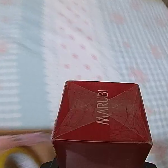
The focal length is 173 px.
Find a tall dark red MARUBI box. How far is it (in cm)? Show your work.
Location: (101, 141)
Opposite edges: (52, 142), (151, 146)
Size in the image = √((151 - 52)² + (146 - 142)²) = 99 px
Real size ≈ 4.3 cm
Distance from the camera = focal length × real size / size in the image = 173 × 4.3 / 99 = 7.5 cm
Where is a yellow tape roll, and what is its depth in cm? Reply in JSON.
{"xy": [6, 165], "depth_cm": 24.9}
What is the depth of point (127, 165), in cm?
8.2
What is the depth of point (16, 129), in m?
0.350
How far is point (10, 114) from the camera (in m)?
0.358
